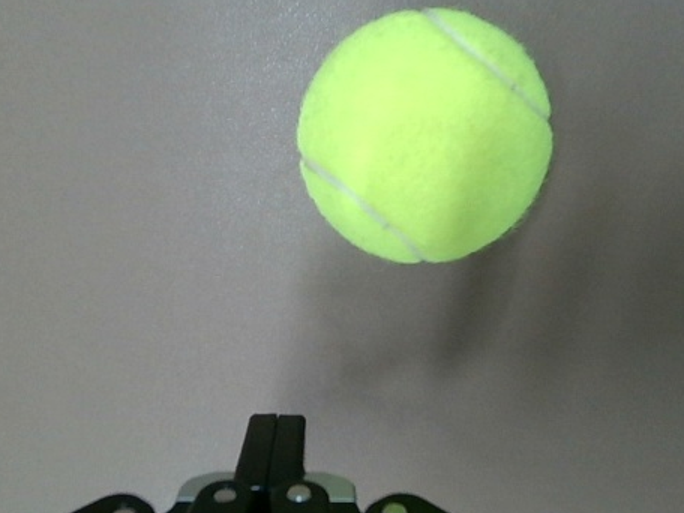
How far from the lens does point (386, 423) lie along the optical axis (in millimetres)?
198

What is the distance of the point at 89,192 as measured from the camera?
0.628 feet

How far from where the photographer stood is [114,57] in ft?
0.590

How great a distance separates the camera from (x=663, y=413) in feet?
0.611

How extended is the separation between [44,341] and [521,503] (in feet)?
0.574

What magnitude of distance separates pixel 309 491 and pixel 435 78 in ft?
0.292

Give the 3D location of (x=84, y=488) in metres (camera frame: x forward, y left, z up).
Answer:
(0.219, 0.098, -0.088)

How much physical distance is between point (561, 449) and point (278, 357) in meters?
0.096

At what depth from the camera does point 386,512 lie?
0.112m

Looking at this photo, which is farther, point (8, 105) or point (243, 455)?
point (8, 105)

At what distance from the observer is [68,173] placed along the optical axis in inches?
7.51

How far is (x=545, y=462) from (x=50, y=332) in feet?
0.577

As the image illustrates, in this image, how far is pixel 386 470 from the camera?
7.96 inches

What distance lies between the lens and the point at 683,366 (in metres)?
0.182

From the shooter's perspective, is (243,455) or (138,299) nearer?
(243,455)

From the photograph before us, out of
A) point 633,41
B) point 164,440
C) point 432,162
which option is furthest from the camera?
point 164,440

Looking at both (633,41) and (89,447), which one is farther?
(89,447)

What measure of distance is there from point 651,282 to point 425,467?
93mm

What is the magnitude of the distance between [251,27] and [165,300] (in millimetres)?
94

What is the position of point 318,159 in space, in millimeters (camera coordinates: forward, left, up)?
(136, 6, 23)

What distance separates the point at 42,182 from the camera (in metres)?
0.193

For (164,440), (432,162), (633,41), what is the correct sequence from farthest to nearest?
(164,440) → (633,41) → (432,162)

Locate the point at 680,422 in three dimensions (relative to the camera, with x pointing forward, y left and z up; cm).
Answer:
(18.6, -10.4, -5.1)
